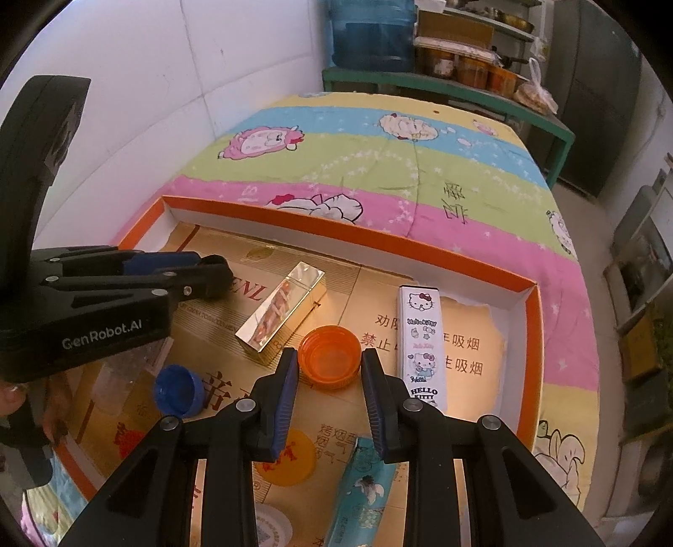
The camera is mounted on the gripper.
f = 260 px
Let me know the depth of the gold box located at <280, 310>.
Answer: 13.4cm
What is the distance between the camera and the surface at <489, 206>?
Answer: 20.8cm
Distance from the blue cap located at <179, 389> to the gold box located at <280, 310>?
Answer: 7.5cm
Report the depth value at the white box located at <422, 341>.
Answer: 12.6cm
Roughly how far is the white box located at <422, 341> from the orange cap located at <329, 360> in the actual scene?
Answer: 4.9cm
How much further from the lens than the orange cap located at <329, 360> is the surface at <333, 302>?
Answer: 3.2cm
Find the depth of the blue cap located at <179, 389>.
Answer: 11.9cm
